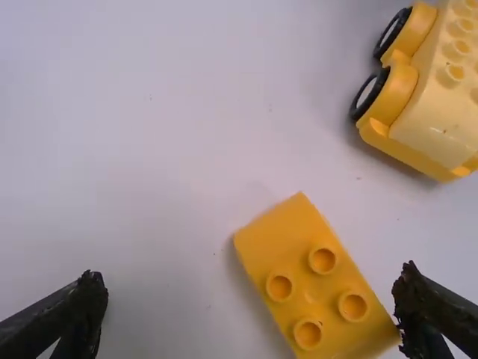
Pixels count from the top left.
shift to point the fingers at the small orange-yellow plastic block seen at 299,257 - 1.8 cm right, 0.7 cm up
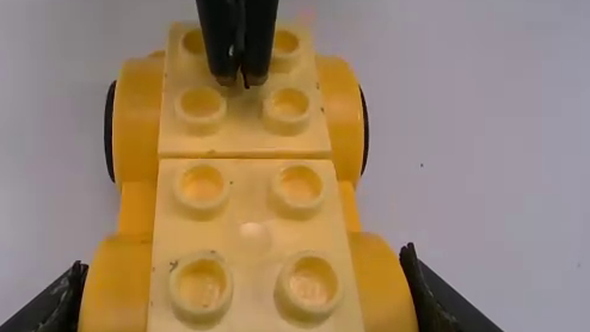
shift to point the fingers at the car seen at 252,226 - 0.4 cm right, 2.3 cm up
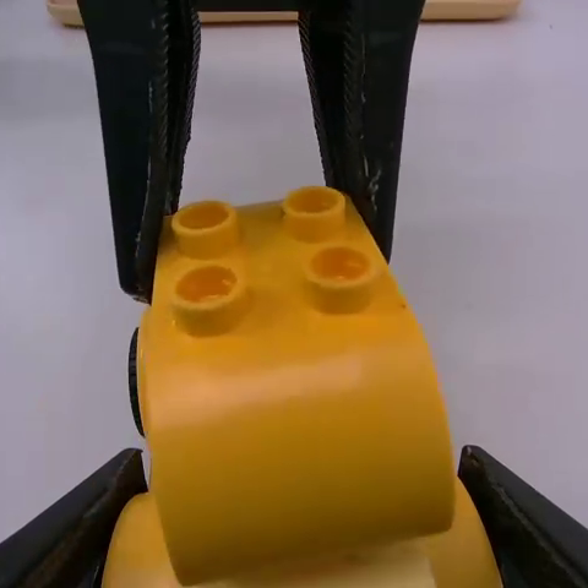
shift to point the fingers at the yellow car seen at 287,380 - 0.2 cm left, 4.0 cm up
